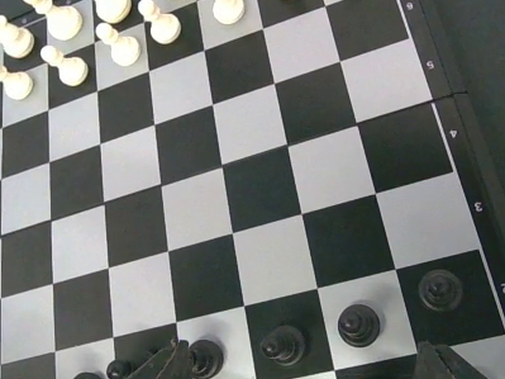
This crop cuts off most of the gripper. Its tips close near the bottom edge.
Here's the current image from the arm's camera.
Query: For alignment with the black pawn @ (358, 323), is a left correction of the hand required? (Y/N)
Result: N
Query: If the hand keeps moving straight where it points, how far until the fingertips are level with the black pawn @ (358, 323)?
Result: 0.072 metres
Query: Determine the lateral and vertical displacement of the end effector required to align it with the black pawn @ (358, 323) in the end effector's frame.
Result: 0.021 metres to the right; 0.047 metres down
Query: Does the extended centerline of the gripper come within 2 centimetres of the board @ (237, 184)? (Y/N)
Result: N
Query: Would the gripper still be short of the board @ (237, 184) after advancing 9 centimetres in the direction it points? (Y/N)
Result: Y
